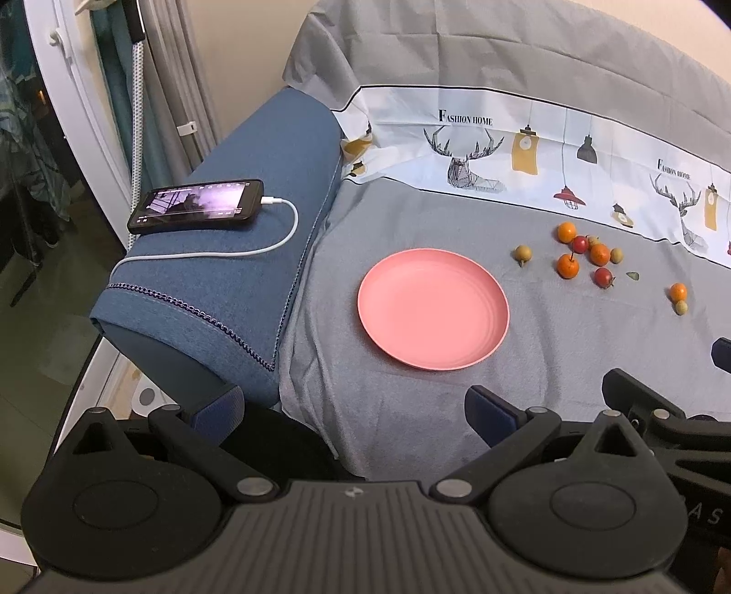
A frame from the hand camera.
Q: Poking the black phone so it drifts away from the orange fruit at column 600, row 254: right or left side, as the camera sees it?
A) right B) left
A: A
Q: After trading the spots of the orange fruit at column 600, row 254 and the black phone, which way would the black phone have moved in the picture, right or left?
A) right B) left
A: A
